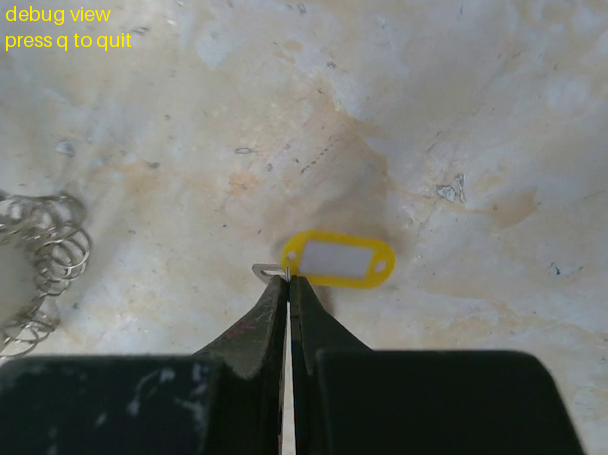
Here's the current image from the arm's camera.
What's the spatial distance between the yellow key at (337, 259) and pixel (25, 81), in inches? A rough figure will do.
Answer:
6 inches.
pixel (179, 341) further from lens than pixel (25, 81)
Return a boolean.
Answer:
True
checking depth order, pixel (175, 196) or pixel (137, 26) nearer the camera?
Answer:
Pixel (137, 26).
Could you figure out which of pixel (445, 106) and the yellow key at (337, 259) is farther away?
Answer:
The yellow key at (337, 259).
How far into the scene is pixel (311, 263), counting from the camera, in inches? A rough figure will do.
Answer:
7 inches.
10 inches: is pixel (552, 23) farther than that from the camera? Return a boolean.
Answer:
False
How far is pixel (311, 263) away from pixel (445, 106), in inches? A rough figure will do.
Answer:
3 inches.
